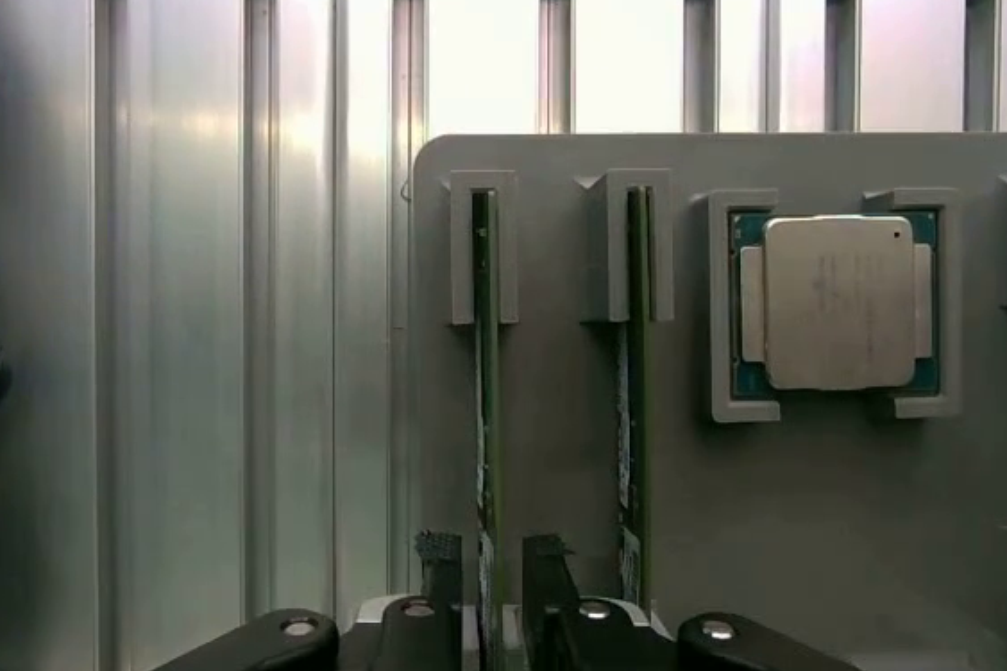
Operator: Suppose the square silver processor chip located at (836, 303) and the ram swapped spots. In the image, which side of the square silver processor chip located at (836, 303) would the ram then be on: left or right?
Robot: Right
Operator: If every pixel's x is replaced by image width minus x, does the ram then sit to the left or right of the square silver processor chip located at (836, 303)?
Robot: Right
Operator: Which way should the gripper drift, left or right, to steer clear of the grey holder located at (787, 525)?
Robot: Left
